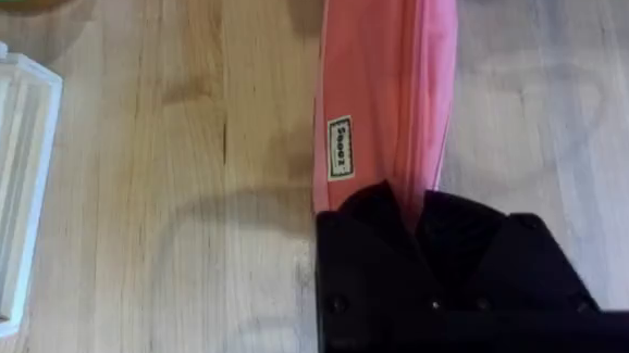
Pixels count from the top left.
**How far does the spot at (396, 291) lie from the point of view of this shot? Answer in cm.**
About 10.8 cm.

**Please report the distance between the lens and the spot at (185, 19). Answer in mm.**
About 302 mm.

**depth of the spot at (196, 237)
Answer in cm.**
About 27.5 cm.

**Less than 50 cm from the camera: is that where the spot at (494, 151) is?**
Yes.

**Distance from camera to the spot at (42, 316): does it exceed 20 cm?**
Yes.

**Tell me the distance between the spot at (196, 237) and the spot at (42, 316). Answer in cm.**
About 11.8 cm.

